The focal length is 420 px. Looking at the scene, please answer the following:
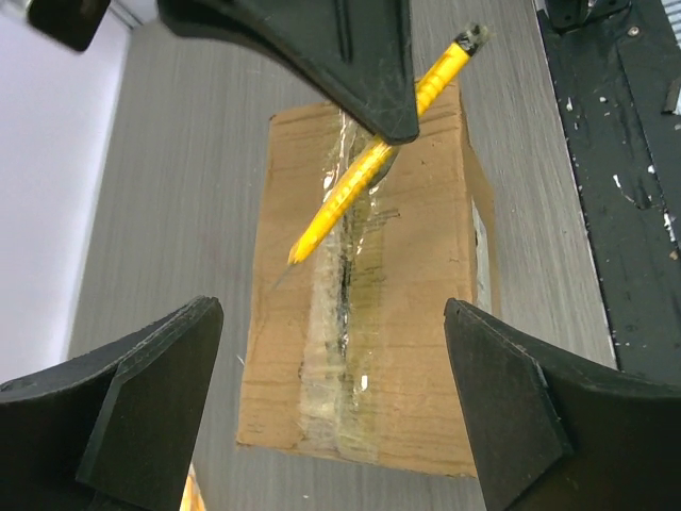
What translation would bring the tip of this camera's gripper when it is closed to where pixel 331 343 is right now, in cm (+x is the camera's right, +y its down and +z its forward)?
(-0.3, 3.3, 10.2)

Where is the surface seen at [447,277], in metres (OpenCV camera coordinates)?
(0.060, 0.011, 0.235)

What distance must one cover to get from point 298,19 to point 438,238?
14.1 cm

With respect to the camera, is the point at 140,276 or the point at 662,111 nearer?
the point at 662,111

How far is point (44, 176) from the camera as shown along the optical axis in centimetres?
66.8

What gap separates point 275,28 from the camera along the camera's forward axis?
0.488ft

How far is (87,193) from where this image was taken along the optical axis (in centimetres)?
72.6

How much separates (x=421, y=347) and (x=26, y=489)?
7.52 inches

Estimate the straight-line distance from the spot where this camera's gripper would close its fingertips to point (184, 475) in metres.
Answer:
0.068

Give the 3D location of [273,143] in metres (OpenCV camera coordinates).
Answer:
(-0.052, -0.089, 0.323)

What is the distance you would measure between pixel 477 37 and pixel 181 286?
50.1 centimetres

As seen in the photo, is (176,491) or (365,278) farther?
(365,278)

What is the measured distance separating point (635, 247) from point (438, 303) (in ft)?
0.763

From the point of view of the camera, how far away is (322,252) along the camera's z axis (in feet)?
0.908

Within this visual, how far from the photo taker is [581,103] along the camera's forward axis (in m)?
0.408

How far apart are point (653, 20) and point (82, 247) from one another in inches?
32.23

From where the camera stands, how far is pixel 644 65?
0.392 meters

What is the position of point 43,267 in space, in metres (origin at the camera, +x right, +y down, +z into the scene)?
(-0.467, 0.015, 0.647)

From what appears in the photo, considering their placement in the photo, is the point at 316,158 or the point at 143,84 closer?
the point at 316,158

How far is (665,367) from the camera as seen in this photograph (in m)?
0.319

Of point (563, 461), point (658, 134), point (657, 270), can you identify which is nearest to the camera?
point (563, 461)

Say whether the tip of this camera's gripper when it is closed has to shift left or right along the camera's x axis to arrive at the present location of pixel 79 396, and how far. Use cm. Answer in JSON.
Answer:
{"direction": "left", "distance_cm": 4.1}

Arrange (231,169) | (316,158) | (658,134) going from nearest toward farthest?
(316,158) < (658,134) < (231,169)

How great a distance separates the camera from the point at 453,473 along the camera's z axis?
20.0cm

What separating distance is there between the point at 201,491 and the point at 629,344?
1.469 ft

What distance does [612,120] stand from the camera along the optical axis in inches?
15.39

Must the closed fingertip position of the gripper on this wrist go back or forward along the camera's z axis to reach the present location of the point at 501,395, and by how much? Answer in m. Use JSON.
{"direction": "back", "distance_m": 0.048}
